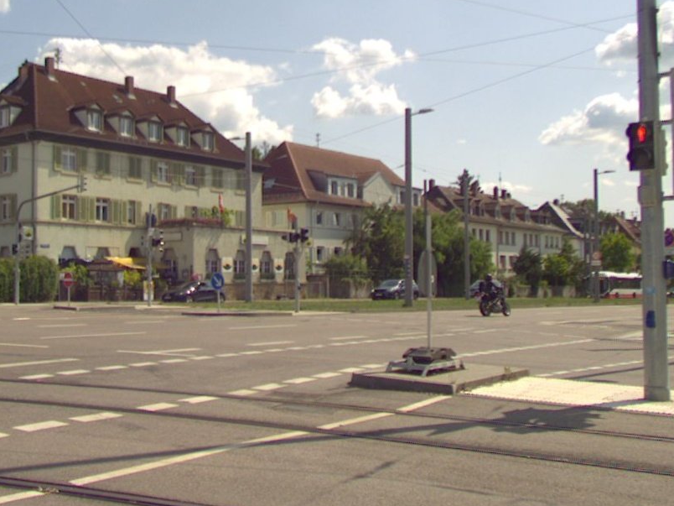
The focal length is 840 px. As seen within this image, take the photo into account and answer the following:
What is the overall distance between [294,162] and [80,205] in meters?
29.0

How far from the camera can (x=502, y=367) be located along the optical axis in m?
13.8

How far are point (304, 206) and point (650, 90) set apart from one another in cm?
6276

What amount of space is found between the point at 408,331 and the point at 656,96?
14.4 metres

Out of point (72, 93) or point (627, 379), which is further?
point (72, 93)

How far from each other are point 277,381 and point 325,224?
210 feet

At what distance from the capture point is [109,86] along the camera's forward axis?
62656 mm

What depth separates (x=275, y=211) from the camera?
74465 mm

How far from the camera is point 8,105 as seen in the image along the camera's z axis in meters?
51.8

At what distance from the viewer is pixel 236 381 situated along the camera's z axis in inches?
431

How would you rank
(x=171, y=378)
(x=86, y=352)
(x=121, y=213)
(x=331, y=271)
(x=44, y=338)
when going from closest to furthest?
(x=171, y=378) < (x=86, y=352) < (x=44, y=338) < (x=121, y=213) < (x=331, y=271)

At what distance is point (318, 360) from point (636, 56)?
21.4 ft

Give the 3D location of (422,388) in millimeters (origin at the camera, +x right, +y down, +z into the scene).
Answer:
(971, 1561, 10237)

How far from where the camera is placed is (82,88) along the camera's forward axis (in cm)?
5915

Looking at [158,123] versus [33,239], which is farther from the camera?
[158,123]

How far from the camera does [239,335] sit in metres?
20.0

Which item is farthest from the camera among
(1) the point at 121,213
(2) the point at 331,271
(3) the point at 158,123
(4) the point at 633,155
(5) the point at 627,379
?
(2) the point at 331,271

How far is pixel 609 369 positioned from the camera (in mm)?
14189

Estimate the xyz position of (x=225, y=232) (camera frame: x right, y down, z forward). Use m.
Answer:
(-7.78, -1.43, 57.04)

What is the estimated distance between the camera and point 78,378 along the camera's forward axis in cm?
1070

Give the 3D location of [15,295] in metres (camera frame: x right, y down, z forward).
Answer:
(-17.39, 2.28, 43.21)

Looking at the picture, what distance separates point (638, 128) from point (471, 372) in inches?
144

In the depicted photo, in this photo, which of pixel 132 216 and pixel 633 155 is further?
pixel 132 216
